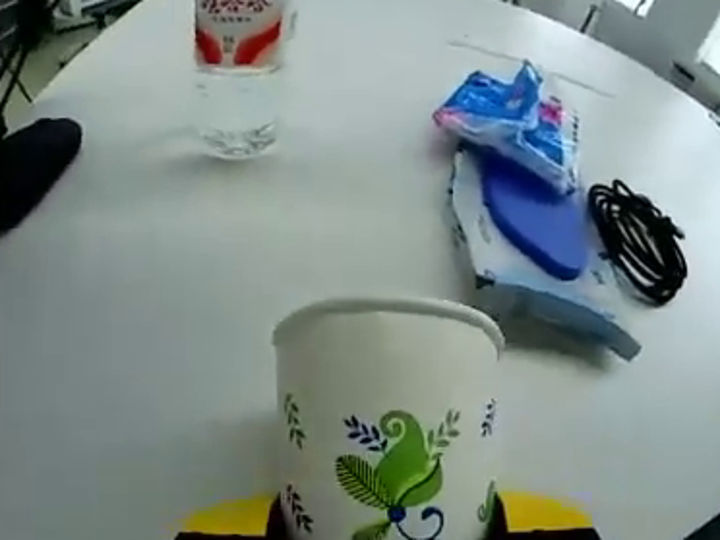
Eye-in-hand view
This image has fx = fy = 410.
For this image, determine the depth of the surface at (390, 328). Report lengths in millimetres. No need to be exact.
86 millimeters
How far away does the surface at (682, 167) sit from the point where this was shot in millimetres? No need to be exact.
455 millimeters
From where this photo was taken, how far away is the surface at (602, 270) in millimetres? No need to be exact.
226 millimeters
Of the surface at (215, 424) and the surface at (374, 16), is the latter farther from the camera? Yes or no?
yes
